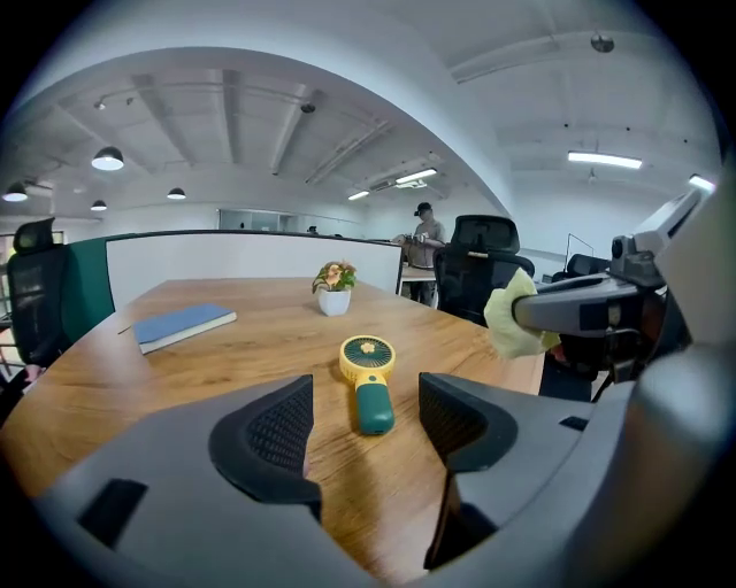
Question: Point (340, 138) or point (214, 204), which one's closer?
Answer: point (340, 138)

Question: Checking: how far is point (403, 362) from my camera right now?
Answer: 11 inches

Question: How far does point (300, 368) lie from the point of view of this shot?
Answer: 10 inches

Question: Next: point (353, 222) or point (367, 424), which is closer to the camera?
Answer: point (367, 424)

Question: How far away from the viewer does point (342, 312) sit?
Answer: 18 inches

